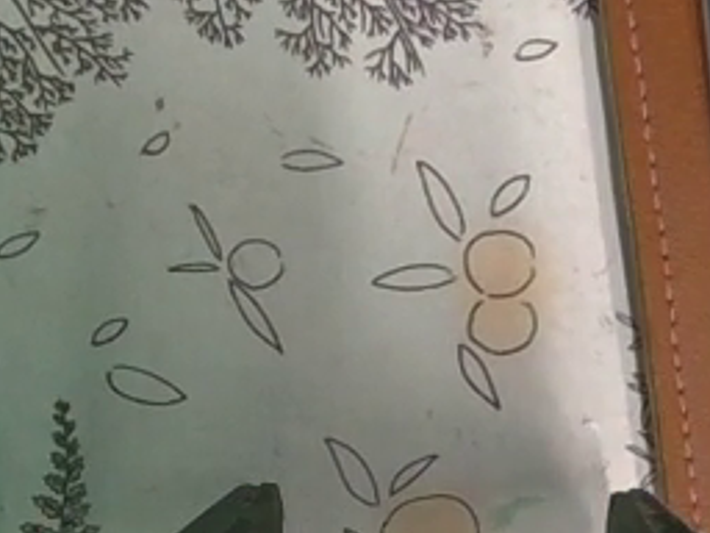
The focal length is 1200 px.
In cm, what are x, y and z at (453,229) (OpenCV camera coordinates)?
(1.3, -0.5, 15.6)

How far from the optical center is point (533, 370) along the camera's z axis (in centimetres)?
15.5

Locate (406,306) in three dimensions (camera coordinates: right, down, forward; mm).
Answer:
(7, 5, 155)

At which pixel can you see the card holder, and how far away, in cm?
[661, 240], 15.2 cm

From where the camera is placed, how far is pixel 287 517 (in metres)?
0.15

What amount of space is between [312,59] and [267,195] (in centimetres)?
1.8

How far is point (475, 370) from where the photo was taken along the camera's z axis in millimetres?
155

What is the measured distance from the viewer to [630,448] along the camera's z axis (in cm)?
15.5

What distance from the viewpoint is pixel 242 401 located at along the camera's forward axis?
0.503ft

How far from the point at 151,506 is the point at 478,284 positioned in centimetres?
5.0

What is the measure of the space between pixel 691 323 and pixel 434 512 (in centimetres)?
4.1

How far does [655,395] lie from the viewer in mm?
152

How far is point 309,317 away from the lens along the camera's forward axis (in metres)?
0.15

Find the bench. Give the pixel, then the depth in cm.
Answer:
(115, 104), 15.5 cm

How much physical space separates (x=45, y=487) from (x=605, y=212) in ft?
0.26

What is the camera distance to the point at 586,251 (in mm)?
157
